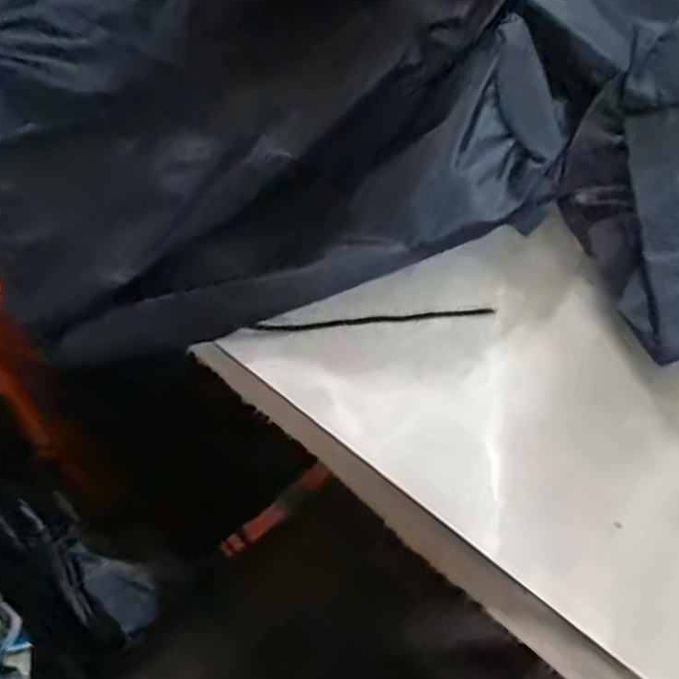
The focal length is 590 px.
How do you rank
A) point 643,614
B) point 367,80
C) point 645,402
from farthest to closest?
point 367,80
point 645,402
point 643,614

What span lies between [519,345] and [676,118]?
0.598 ft

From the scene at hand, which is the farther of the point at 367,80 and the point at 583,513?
the point at 367,80

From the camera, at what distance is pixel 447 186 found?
1.236 ft

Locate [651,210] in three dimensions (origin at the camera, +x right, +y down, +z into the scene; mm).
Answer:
(206, -85, 374)

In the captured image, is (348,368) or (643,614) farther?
(348,368)

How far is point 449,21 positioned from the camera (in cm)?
38.8

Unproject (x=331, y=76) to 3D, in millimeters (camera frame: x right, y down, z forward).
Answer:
(-5, -186, 410)

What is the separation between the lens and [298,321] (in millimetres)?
405

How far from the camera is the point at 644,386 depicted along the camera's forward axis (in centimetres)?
37.0

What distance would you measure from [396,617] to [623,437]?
289mm

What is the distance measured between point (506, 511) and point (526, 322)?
12.6 centimetres

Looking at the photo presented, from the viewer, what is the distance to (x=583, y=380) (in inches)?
15.00

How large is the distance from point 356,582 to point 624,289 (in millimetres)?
365

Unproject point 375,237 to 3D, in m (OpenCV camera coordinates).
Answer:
(0.025, -0.069, 0.395)

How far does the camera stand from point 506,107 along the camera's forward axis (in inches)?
15.28

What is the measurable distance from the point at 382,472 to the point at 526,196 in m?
0.21

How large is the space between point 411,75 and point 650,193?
182 mm

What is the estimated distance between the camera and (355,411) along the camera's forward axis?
0.39 m

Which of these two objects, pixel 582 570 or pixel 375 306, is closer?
pixel 582 570

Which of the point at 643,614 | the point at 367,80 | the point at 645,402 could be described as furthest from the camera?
the point at 367,80

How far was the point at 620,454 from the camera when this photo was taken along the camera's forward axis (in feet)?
1.17

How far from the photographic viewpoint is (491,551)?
351mm
